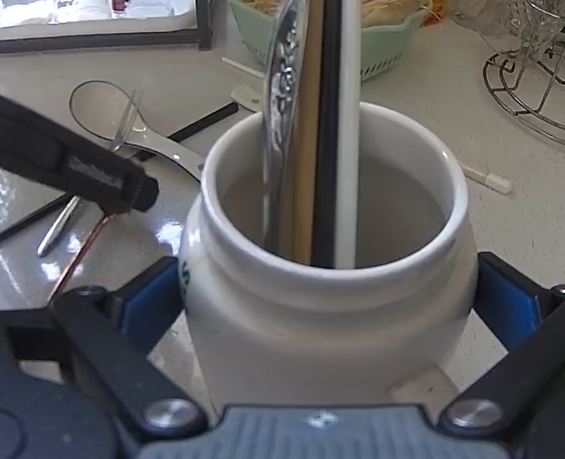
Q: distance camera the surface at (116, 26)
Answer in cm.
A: About 43.7 centimetres.
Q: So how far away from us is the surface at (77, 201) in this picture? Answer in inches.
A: About 12.0 inches.
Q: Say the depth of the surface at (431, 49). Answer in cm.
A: About 44.5 centimetres.
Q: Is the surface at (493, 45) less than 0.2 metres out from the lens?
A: No.
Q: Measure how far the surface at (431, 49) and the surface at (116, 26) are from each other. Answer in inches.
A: About 11.7 inches.
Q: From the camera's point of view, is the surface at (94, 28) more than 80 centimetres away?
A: No.
